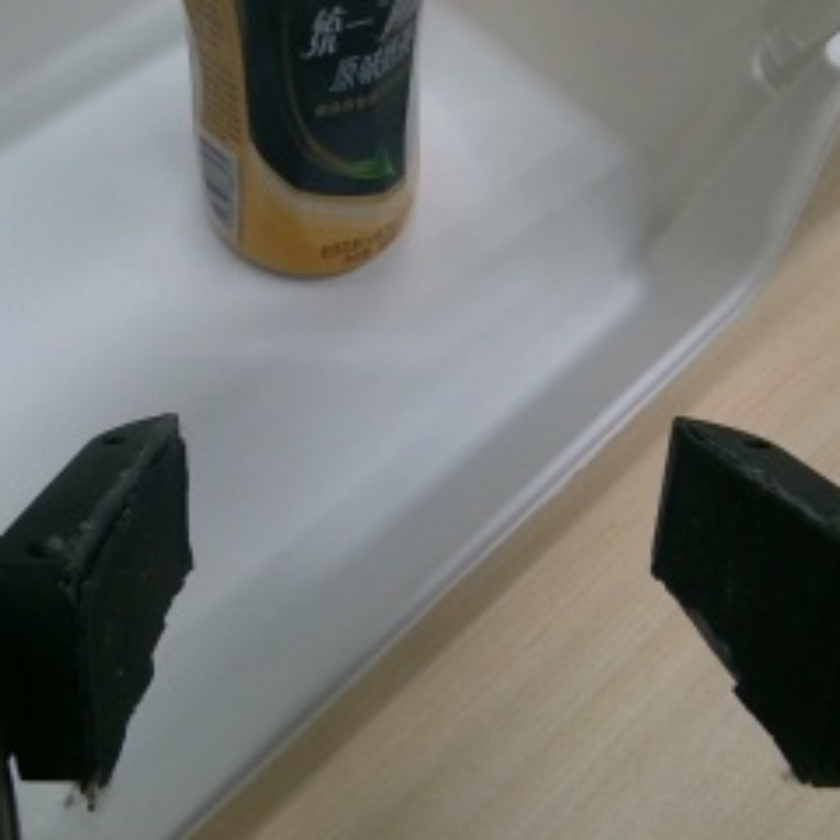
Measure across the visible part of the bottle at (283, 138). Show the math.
Actual span: about 5.1 cm
Endpoints: (197, 138), (411, 138)
Span in the image = 411 - 197 = 214 px
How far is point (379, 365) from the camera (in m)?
0.206
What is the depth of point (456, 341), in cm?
20.9
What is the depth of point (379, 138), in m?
0.174
